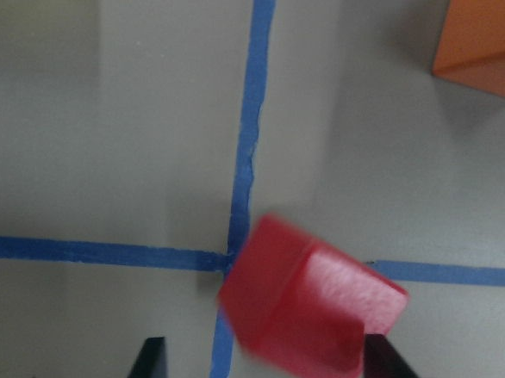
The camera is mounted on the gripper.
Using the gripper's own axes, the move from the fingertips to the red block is 1.3 cm to the right, 2.4 cm up and 1.3 cm back.
